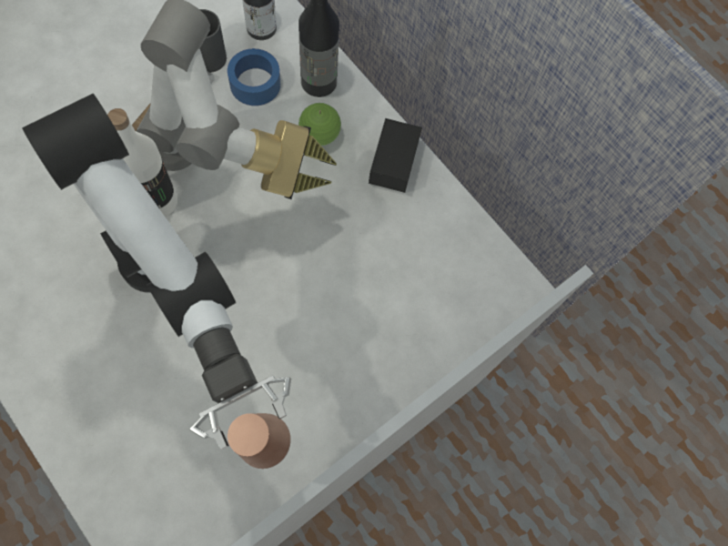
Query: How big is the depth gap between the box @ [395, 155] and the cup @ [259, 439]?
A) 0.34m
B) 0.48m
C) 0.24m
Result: B)
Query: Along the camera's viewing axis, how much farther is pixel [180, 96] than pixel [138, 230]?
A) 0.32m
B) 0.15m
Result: B)
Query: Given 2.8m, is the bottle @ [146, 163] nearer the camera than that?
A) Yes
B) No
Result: A)
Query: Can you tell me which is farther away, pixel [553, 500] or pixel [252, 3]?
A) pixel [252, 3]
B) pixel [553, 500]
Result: B)
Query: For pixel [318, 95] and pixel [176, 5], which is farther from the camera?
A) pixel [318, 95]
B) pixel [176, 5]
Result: A)
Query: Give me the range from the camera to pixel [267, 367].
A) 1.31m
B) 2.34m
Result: A)
